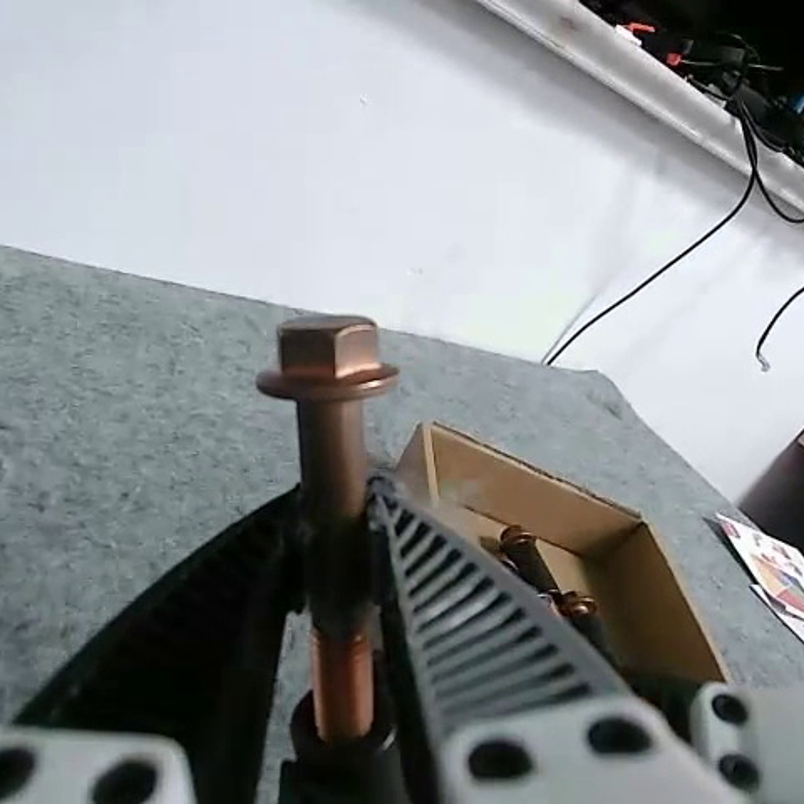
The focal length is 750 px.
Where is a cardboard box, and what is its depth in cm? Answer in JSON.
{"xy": [600, 548], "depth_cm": 45.7}
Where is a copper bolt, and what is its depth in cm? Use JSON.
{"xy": [329, 372], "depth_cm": 11.1}
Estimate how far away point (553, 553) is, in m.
0.444
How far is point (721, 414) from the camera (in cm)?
92.4
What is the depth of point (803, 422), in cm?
103.1
